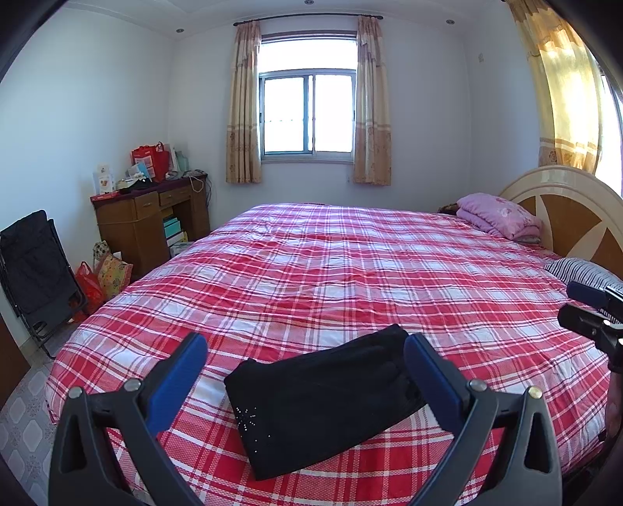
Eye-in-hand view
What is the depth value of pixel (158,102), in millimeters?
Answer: 1842
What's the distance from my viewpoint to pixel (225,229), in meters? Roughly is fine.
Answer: 1.01
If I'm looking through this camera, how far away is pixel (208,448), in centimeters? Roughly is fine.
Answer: 21
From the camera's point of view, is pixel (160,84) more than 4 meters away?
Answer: No.
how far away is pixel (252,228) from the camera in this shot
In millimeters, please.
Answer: 1020
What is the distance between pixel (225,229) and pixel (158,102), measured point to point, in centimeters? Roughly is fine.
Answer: 228
